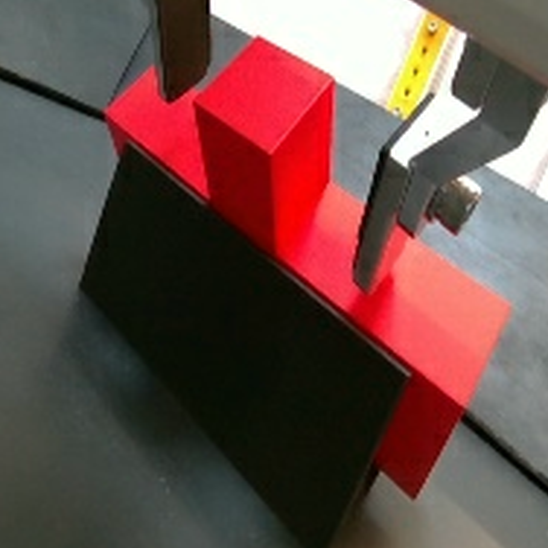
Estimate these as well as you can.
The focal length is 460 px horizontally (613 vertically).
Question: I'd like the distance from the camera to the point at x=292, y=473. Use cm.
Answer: 13.8 cm

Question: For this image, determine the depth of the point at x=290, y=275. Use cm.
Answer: 14.1 cm

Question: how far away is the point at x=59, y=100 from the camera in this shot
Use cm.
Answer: 44.6 cm

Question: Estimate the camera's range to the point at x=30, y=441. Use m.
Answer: 0.107 m

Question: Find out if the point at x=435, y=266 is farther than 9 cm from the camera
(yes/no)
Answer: yes

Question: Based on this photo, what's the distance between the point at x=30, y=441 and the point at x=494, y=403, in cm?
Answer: 31.5 cm

